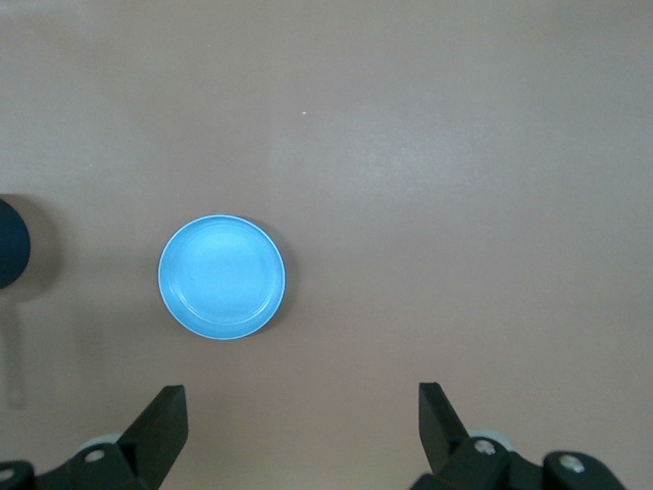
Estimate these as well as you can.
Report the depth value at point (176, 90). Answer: 60.1 centimeters.
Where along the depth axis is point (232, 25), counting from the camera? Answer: 59.1 centimeters.
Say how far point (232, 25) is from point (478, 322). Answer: 60.6 centimeters.
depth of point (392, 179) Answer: 62.0 centimeters.
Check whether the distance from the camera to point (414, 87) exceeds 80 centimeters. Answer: No.
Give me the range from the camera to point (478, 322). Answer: 64.9 centimeters.
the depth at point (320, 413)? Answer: 66.4 centimeters.
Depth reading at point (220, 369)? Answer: 65.3 centimeters.
